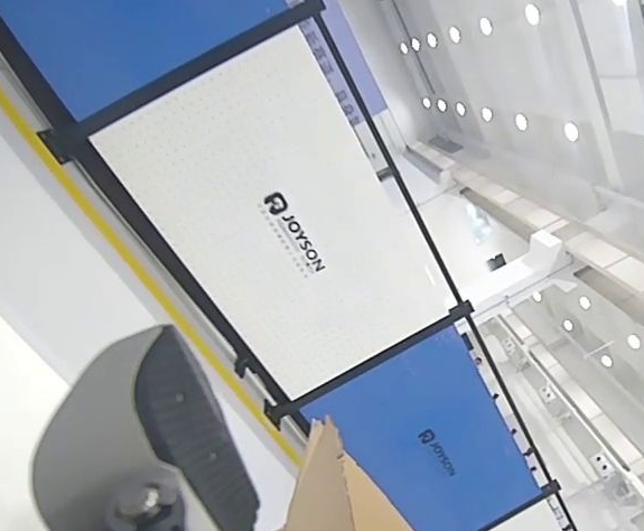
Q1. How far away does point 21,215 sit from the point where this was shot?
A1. ~1994 millimetres

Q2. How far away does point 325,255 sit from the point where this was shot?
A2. ~2667 millimetres

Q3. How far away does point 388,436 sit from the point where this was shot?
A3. ~2929 millimetres

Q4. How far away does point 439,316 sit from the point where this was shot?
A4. ~2729 millimetres

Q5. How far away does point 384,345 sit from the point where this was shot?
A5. ~2781 millimetres

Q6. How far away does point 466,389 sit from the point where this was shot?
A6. ~2839 millimetres

